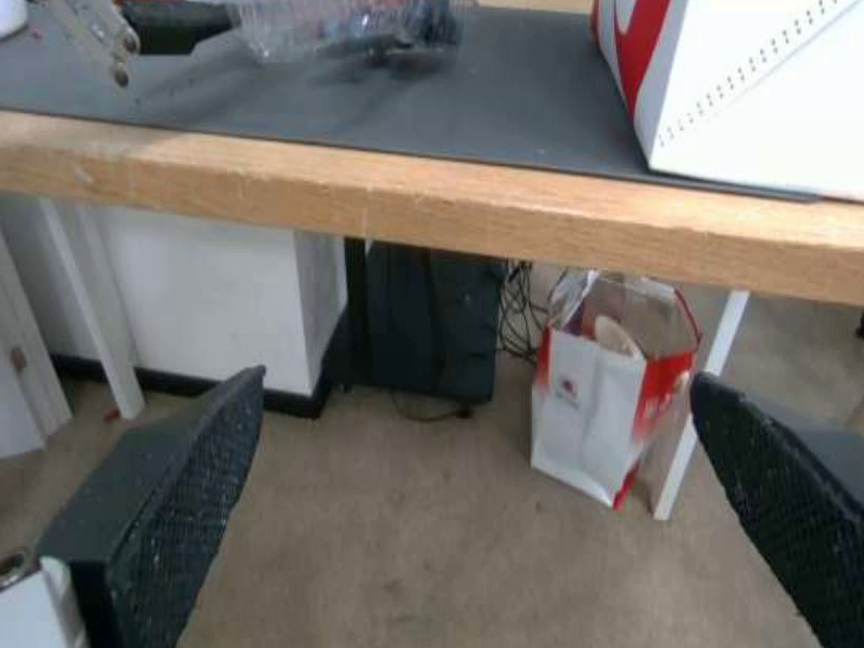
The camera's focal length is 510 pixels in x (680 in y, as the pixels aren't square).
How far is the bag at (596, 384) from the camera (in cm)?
100.9
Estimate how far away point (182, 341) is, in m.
1.253
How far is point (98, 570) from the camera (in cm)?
6.9
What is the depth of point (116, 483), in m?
0.082
